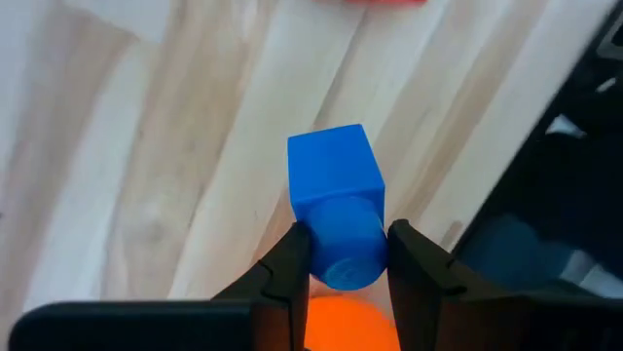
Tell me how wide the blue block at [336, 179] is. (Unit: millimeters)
29
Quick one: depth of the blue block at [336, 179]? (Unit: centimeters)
10.4
